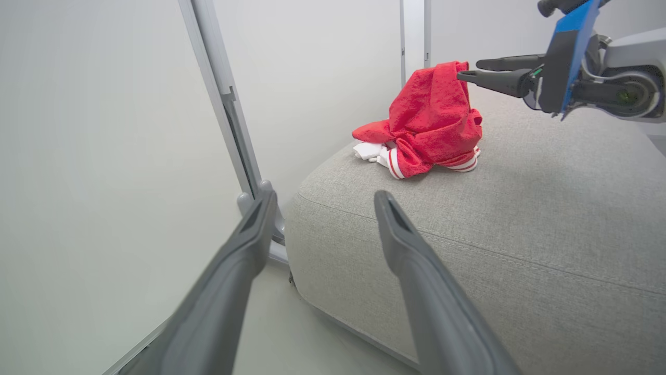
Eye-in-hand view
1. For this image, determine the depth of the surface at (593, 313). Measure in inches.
8.3 inches
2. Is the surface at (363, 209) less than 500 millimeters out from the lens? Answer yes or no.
yes
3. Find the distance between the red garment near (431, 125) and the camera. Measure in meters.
0.355 meters
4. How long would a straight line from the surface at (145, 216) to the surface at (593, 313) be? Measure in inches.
26.2 inches
